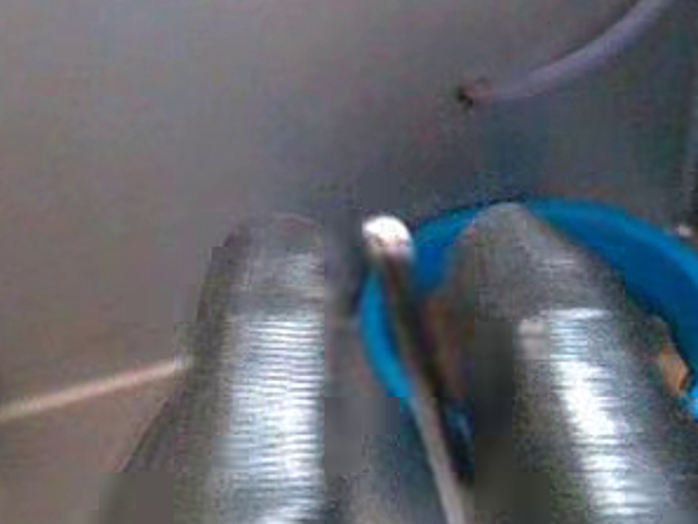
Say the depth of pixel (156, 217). 40.9cm
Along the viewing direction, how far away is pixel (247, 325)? 7.4cm
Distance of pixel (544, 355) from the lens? 7.0cm
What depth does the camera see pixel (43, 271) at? 40.6cm
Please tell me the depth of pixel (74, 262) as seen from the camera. 40.8cm
